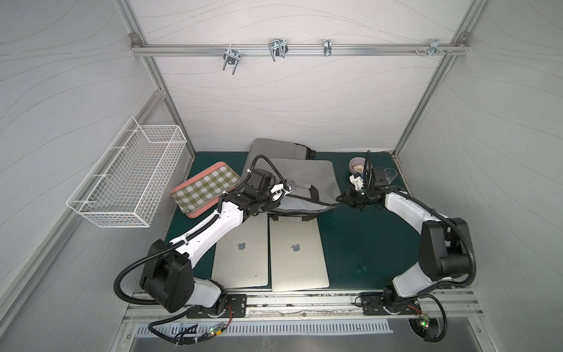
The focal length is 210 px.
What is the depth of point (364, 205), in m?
0.788
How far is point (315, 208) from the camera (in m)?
0.917
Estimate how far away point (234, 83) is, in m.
0.938
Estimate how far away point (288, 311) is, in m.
0.746
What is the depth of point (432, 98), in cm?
98.0
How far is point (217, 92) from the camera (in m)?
0.965
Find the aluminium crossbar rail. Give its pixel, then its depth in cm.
(135, 50), 78.3 cm
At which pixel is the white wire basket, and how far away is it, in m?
(125, 187), 0.697 m
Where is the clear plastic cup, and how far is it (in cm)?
(389, 173), 109.7 cm
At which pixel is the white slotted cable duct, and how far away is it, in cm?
(262, 329), 71.8 cm
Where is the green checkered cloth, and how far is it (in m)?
(191, 196), 1.041 m
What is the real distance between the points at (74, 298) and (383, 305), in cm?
92.8
